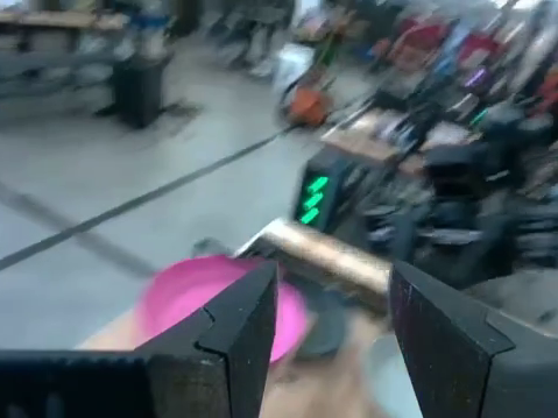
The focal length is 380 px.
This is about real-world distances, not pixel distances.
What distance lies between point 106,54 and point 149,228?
2.132m

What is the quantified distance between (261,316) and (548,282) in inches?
121.28

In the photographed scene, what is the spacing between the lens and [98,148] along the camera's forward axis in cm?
309.8

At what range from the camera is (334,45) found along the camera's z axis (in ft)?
16.014

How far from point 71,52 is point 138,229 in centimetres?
207.7

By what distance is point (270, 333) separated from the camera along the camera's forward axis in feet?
0.309

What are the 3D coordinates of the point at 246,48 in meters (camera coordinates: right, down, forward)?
(-0.468, -2.343, 5.548)

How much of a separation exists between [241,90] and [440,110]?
159.52 inches

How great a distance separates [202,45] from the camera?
570.0cm

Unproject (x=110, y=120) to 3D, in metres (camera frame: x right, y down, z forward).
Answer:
(-1.577, -0.830, 3.639)

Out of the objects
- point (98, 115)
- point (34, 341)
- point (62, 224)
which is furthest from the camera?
point (98, 115)

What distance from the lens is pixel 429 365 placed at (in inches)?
3.04

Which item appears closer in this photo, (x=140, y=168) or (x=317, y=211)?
(x=317, y=211)

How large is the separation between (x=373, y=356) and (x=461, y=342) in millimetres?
640

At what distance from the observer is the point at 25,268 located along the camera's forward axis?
73.67 inches

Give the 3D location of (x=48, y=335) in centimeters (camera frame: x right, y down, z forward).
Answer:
(-93.6, 51.7, 158.1)

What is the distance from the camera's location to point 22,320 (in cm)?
162.3

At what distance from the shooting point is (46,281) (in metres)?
1.825

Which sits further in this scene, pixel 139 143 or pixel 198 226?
pixel 139 143

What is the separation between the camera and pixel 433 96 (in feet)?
5.400

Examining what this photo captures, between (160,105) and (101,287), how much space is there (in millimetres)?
2368

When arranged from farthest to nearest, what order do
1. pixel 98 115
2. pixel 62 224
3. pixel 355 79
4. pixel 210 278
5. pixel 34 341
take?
1. pixel 355 79
2. pixel 98 115
3. pixel 62 224
4. pixel 34 341
5. pixel 210 278

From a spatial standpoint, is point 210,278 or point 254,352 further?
point 210,278
